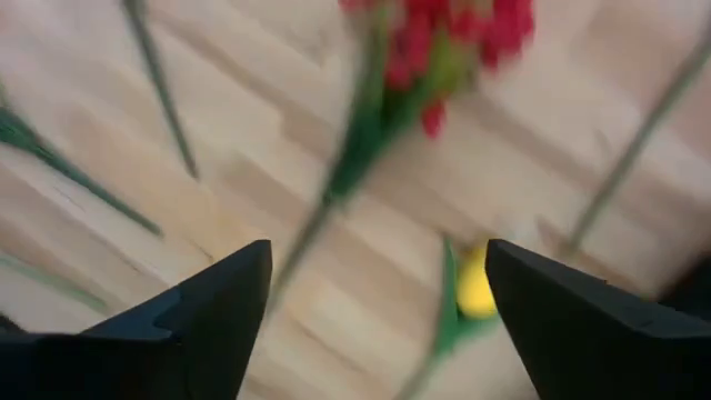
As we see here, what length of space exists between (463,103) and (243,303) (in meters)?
0.20

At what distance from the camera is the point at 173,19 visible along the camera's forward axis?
24.7 cm

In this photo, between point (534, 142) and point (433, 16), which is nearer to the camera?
point (433, 16)

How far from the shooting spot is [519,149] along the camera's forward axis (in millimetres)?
233

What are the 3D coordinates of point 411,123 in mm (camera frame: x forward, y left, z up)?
(230, -37, 46)

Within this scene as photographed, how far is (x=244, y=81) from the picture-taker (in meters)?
0.25

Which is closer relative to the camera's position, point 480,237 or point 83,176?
point 480,237

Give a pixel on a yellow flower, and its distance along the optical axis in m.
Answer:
[477, 282], 0.239 m

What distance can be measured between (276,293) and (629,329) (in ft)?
0.85

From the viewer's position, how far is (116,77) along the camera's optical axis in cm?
26.4

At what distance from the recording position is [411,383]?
28.9 centimetres

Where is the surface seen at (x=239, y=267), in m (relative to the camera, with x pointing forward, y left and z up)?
(0.083, 0.026, -0.016)

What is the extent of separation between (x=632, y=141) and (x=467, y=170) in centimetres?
10.0

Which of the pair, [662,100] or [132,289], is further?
[132,289]

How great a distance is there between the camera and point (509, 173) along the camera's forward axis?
0.24m

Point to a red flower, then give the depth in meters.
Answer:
[444,46], 0.194 meters

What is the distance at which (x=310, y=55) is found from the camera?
0.785 feet

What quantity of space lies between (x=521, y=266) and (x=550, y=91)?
175 mm

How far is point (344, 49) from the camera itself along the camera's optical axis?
0.771ft
